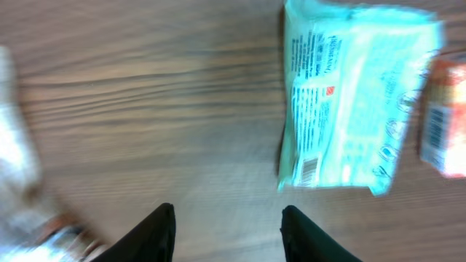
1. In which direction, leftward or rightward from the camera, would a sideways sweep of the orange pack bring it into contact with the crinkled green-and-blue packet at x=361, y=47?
Leftward
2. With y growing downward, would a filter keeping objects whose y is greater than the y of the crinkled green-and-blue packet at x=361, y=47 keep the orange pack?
Yes
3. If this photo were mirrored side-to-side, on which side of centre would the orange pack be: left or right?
Left
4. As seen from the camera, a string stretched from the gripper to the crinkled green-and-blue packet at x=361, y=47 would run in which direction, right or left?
Right
